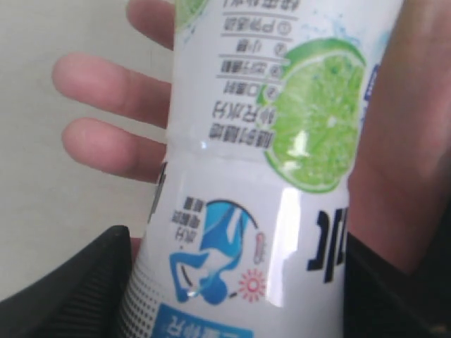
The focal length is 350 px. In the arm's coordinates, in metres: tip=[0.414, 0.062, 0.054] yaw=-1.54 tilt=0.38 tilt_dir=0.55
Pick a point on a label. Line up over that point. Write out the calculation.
Label: at (261, 177)
Where the gripper would land: (247, 209)
Offset right in the picture ~ 0.015 m
Offset up in the picture ~ 0.029 m
Picture right, in the arm's axes = (cos(yaw), sin(yaw)) = (cos(-1.54), sin(-1.54)) = (0.031, -1.000)
Picture up, in the arm's axes = (-sin(yaw), cos(yaw)) = (1.000, 0.031)
Move = offset right * picture right + offset up * picture up = 0.015 * (0.031, -1.000) + 0.029 * (1.000, 0.031) = (0.029, -0.014) m
Target = tip + move = (0.414, 0.062) + (0.029, -0.014) = (0.443, 0.048) m
Distance to move = sqrt(0.029**2 + (-0.014)**2) = 0.032 m
Lined up already (within 0.02 m)? 0.032 >= 0.02, so no
